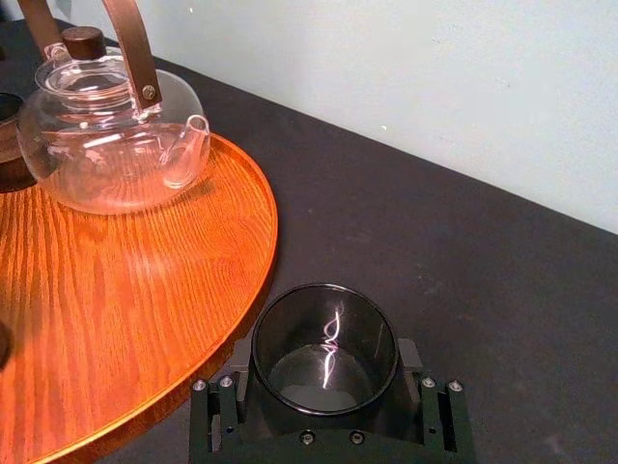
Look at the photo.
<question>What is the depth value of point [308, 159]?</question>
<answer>38.1 centimeters</answer>
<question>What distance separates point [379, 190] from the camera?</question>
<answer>34.7 centimeters</answer>
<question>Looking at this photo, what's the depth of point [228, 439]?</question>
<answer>13.7 centimeters</answer>
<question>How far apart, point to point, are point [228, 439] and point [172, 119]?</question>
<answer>22.7 centimeters</answer>
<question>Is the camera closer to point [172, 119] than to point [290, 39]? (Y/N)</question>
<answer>Y</answer>
